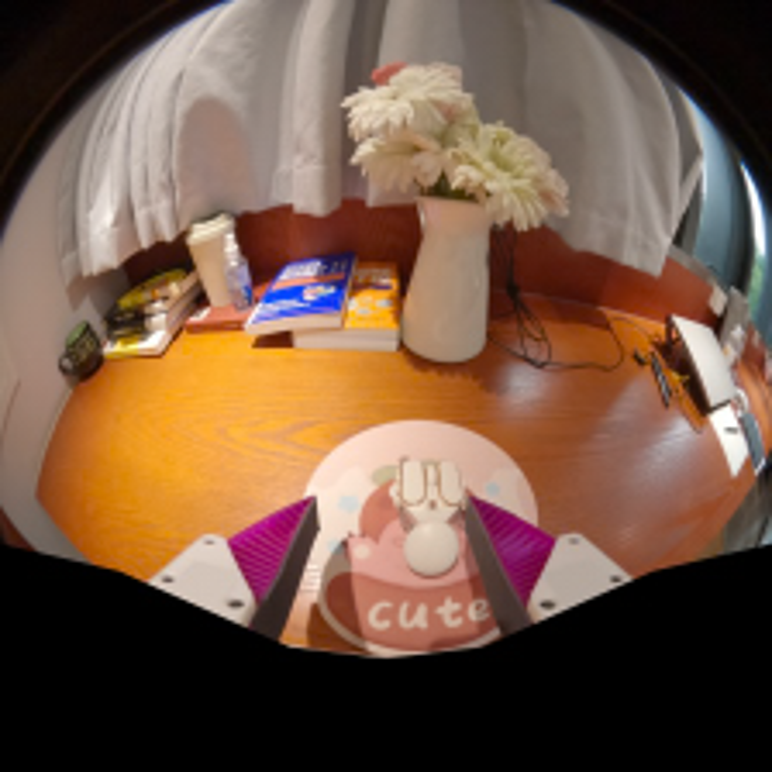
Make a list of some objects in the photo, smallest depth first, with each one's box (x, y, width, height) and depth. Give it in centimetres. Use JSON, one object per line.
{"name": "white flower", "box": [448, 124, 121, 107], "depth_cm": 19.9}
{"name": "white round object", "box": [403, 524, 55, 52], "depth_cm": 21.4}
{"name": "white flower", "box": [352, 131, 96, 62], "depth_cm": 23.0}
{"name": "white vase", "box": [403, 196, 86, 166], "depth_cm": 35.5}
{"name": "white paper cup", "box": [186, 214, 48, 93], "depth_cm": 36.5}
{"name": "clear plastic bottle", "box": [224, 231, 28, 79], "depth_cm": 40.1}
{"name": "blue book", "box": [245, 252, 110, 82], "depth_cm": 43.1}
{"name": "orange book", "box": [293, 262, 107, 90], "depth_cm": 44.9}
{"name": "black cable", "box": [486, 227, 141, 145], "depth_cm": 48.0}

